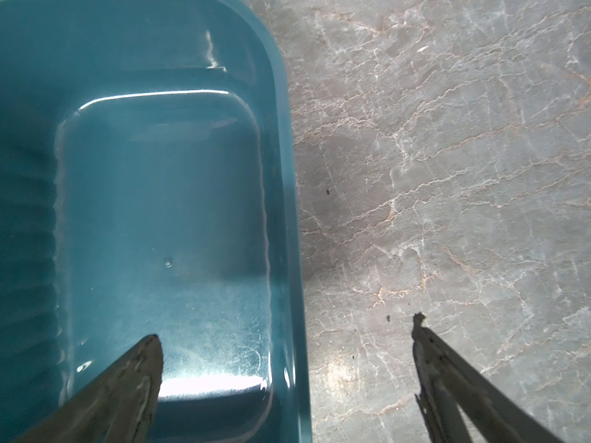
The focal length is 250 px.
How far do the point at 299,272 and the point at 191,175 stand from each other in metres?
0.107

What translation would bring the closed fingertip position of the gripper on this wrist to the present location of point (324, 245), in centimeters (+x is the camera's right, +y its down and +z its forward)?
(2.3, -3.3, 7.7)

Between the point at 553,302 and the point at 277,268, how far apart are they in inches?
7.63

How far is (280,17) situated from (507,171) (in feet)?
0.635

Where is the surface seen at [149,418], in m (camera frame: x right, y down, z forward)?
(-0.052, 0.066, 0.088)

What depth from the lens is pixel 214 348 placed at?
0.535 ft

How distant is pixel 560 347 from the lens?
181mm

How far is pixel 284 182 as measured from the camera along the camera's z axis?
0.344 feet

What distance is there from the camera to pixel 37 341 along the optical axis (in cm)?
14.3

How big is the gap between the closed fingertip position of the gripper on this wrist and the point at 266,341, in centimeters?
7.6

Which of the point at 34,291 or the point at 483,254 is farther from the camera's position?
the point at 483,254

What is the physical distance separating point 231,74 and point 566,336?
0.280 meters

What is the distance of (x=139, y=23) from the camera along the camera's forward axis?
0.123 metres

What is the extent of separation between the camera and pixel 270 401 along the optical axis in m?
0.164

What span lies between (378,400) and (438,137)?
17.5 cm

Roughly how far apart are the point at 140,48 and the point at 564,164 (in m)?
0.292

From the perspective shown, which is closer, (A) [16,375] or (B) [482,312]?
(A) [16,375]

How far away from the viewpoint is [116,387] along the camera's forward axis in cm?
6.7

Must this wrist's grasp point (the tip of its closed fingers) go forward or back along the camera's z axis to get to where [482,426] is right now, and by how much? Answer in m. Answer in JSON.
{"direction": "back", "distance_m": 0.036}

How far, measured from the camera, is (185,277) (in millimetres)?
163

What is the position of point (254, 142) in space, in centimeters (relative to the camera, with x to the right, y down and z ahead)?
(-2.9, -5.1, 16.9)

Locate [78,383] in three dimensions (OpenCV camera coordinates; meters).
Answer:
(-0.141, 0.098, 0.156)

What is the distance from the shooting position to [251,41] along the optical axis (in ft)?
0.374

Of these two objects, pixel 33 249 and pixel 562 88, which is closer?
pixel 33 249

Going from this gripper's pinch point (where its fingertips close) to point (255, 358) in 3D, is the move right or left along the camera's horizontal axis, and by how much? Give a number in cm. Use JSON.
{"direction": "left", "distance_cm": 2.3}
